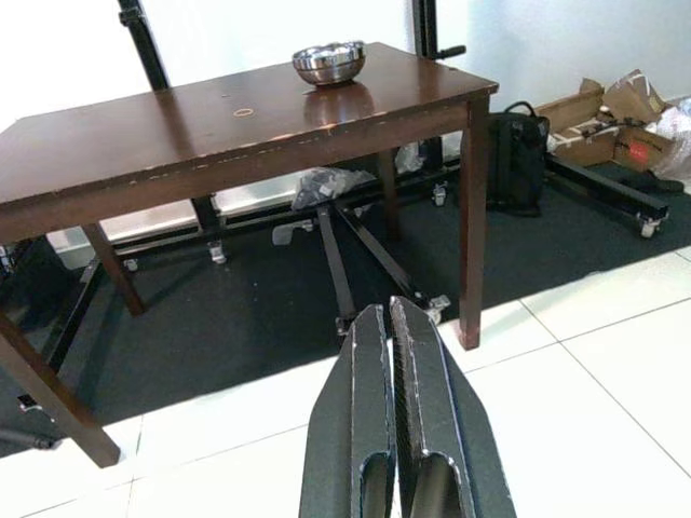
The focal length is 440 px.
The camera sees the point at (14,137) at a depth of 97.2 centimetres.
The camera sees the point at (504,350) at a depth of 110.3 centimetres.
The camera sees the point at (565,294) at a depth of 122.4 centimetres.
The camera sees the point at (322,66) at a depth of 85.5 centimetres.
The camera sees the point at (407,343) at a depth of 8.6 centimetres.
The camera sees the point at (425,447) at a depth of 6.6 centimetres.
